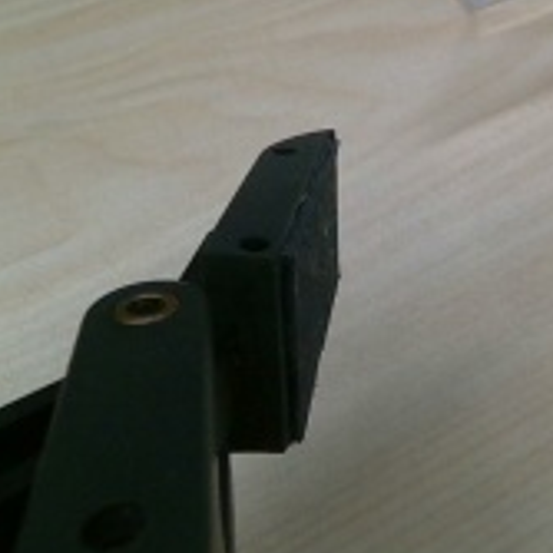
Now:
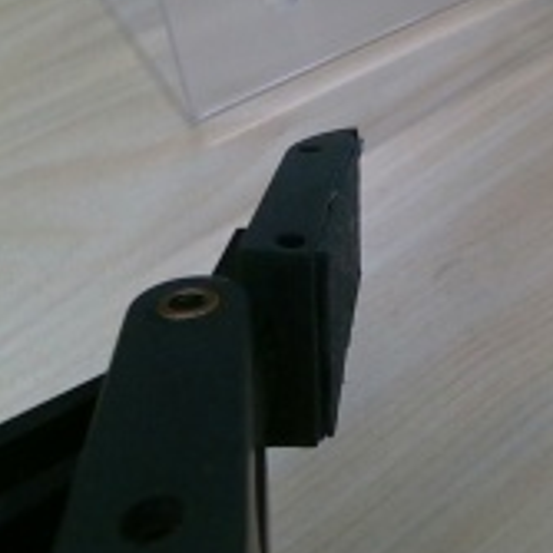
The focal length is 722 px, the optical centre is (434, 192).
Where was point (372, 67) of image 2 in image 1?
out of view
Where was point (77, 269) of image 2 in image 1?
[372, 133]
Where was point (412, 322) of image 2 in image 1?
out of view
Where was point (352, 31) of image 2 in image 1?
out of view
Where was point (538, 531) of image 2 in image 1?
out of view
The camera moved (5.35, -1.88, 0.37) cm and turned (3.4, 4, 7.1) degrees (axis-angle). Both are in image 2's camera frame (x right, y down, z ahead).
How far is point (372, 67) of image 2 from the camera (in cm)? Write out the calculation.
Match in image 1: out of view, so can't triangulate
Depth ≈ 20.3 cm
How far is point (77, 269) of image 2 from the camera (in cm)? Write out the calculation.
Match in image 1: (372, 133)
Lens distortion: small
Without the rotation = (372, 133) rotated by (-3.4, -4, -7.1) degrees = (317, 187)
Shift in x = 317 − 77 = 240 px
Pixels from centre = 317 − 434 = -117 px
Depth = (focal length × move right − pixels from centre × move ahead) / shift = (722 × 5.35 − (-117) × 0.37) / 240 = (3862.7 − (-43.29)) / 240 = 3905.99 / 240 = 16.3 cm
